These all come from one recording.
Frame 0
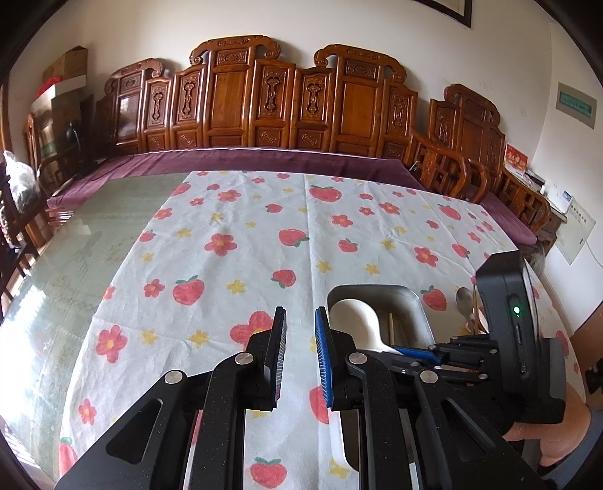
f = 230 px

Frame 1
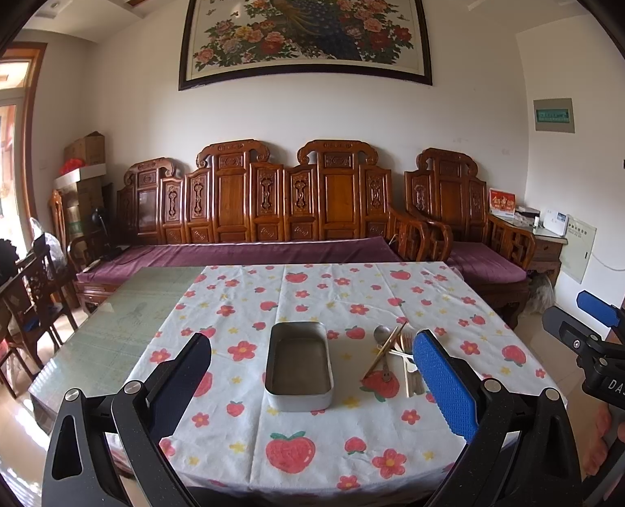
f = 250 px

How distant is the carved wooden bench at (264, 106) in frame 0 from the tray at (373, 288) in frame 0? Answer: Just about 116 cm.
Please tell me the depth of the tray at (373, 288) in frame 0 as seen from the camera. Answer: The depth is 27 cm.
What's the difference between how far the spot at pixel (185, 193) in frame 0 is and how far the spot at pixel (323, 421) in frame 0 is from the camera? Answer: 30 cm.
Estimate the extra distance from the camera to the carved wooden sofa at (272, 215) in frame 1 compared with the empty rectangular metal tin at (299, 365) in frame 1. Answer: Roughly 108 cm farther from the camera.
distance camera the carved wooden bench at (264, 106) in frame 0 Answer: Its depth is about 103 cm.
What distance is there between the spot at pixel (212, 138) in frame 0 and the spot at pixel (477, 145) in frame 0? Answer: Best guess: 166 cm.
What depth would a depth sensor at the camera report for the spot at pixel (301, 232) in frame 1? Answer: About 159 cm.
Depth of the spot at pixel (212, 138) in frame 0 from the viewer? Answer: About 110 cm.
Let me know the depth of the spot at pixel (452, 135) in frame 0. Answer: Roughly 107 cm.
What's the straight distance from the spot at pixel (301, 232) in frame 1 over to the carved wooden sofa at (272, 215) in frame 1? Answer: It comes to 22 cm.
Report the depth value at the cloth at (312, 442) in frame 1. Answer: The camera is 32 cm from the cloth at (312, 442) in frame 1.
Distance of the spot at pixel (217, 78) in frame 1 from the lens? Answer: The camera is 133 cm from the spot at pixel (217, 78) in frame 1.
